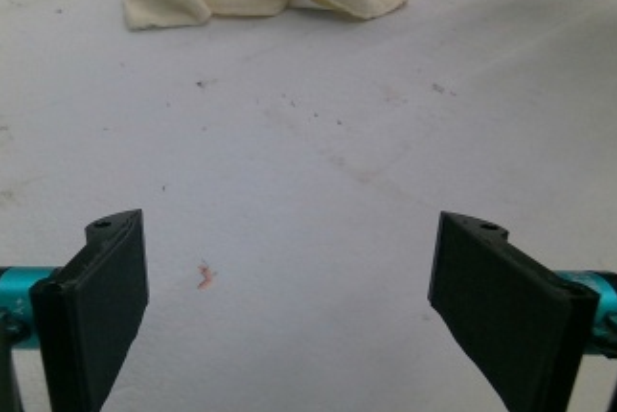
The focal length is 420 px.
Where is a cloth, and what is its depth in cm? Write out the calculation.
Position in the image: (159, 6)
Endpoints: (125, 8), (395, 8)
Apparent size = 395 - 125 = 270 px
True size ≈ 20.8 cm
Distance from the camera = focal length * true size / apparent size = 420 * 20.8 / 270 = 32.4 cm
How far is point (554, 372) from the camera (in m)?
0.067
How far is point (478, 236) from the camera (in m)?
0.086
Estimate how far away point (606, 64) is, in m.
0.276
